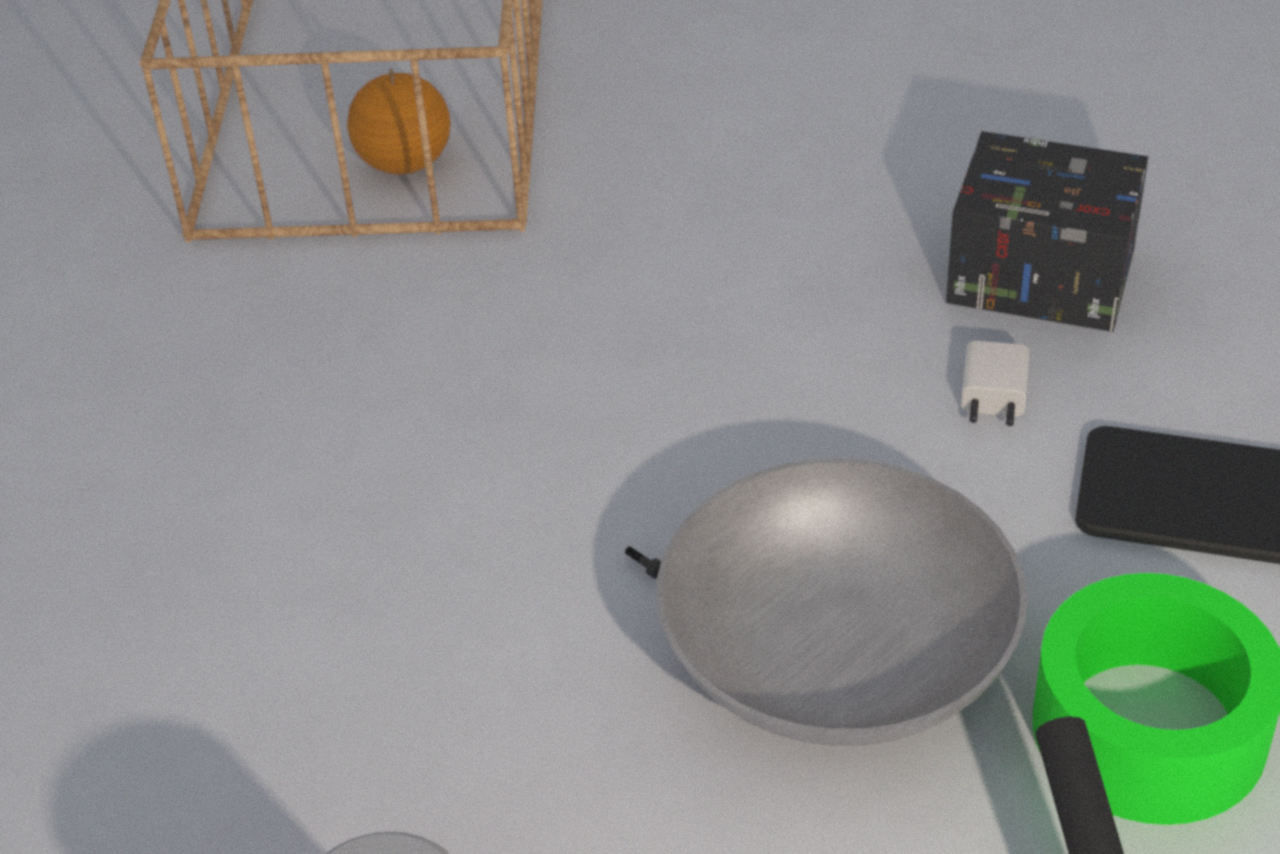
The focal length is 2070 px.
Which is farther away in this picture, the spot at pixel x=348, y=125 or the bolt at x=645, y=561?
spot at pixel x=348, y=125
Please tell me the depth of the plug at x=995, y=380 as seen from the camera. Give it in centimetres. A rough figure will do. Leave out the unit.
110
Is the spot at pixel x=1264, y=705 at less than 70 cm from the camera? Yes or no?
No
What's the range from the camera to the box at x=1045, y=230, in centimetres? A rough figure will do. Leave out the unit.
112
More than 270 cm between the camera and the spot at pixel x=1131, y=214? Yes or no?
No
checking depth order, the spot at pixel x=285, y=31 or the spot at pixel x=966, y=308 nearer the camera?
spot at pixel x=966, y=308
Which has the larger depth value, the spot at pixel x=1055, y=183 or the spot at pixel x=1106, y=581?
spot at pixel x=1055, y=183
